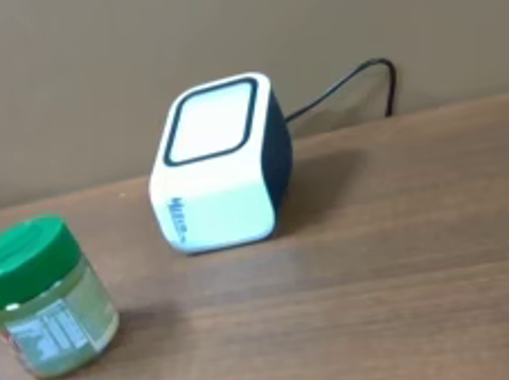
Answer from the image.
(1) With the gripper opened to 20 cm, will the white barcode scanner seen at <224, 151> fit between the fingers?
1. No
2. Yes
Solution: 2
